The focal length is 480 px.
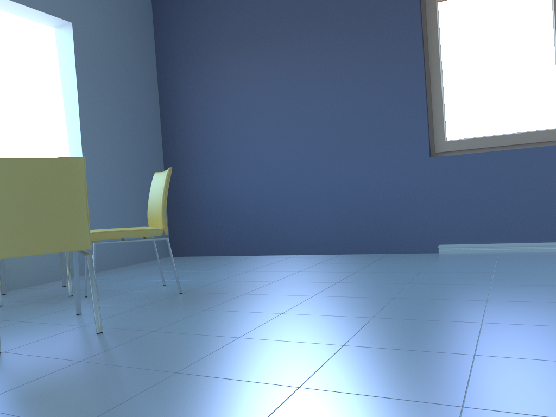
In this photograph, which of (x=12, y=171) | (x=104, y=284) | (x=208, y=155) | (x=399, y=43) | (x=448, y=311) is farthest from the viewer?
(x=208, y=155)

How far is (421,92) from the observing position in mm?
3578

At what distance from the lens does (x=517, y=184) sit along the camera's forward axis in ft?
10.9

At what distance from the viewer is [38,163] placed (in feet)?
5.83

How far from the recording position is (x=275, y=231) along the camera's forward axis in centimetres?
417

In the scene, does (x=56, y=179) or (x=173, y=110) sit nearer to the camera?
(x=56, y=179)

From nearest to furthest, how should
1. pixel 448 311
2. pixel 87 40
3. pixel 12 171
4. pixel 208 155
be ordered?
pixel 12 171
pixel 448 311
pixel 87 40
pixel 208 155

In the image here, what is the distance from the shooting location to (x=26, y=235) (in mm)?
1797

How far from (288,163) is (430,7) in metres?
1.61

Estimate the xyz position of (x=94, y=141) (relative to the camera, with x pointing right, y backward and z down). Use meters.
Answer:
(-1.49, -3.91, -0.54)

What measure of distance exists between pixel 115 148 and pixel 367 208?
218 cm

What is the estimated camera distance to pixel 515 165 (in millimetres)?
3325

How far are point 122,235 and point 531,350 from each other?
1.92 metres

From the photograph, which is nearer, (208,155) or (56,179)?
(56,179)

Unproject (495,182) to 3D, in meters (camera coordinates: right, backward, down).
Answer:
(1.53, -3.39, -0.18)

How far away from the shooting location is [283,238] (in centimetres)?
414

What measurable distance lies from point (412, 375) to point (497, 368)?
223mm

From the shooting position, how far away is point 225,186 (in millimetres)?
4368

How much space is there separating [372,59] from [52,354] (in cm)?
304

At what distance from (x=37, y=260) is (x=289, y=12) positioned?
2756 mm

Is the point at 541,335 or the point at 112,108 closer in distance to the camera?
the point at 541,335

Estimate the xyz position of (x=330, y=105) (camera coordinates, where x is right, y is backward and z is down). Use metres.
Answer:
(0.42, -3.89, -0.84)

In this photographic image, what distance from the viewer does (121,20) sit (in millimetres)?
4267
